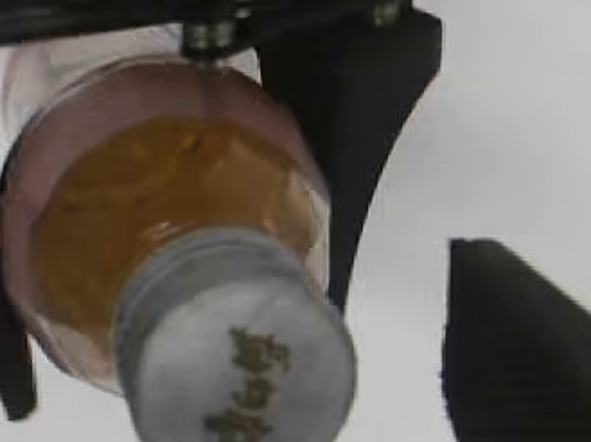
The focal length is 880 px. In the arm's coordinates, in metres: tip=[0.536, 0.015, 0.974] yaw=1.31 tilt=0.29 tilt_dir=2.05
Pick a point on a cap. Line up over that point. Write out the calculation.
Cap: at (236, 358)
Going straight down, the gripper lands at: (218, 312)
Offset right in the image ≈ -0.001 m
Offset up in the image ≈ 0.002 m
Image right, in the arm's axes = (cos(yaw), sin(yaw)) = (cos(1.31), sin(1.31)) = (0.258, 0.966)
Image up, in the arm's axes = (-sin(yaw), cos(yaw)) = (-0.966, 0.258)
Move = offset right × image right + offset up × image up = -0.001 × (0.258, 0.966) + 0.002 × (-0.966, 0.258) = (-0.002, 0.000) m
Target = tip + move = (0.536, 0.015) + (-0.002, 0.000) = (0.534, 0.015) m
Length of the move = √((-0.002)² + 0.000²) = 0.002 m
Lined up already (within 0.02 m)? 0.002 < 0.02, so yes
